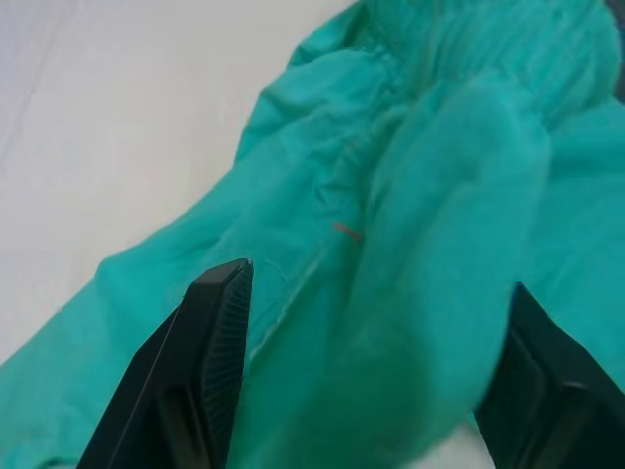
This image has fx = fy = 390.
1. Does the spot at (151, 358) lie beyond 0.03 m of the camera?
Yes.
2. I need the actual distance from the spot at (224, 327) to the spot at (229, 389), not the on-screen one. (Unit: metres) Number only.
0.013
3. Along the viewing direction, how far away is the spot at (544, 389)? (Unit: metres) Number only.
0.062
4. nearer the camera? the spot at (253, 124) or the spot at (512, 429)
spot at (512, 429)
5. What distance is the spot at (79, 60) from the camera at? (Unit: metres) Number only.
0.291
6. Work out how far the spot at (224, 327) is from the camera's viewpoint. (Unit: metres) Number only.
0.075
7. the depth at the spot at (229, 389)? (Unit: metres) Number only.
0.076
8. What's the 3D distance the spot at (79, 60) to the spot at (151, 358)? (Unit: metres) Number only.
0.312
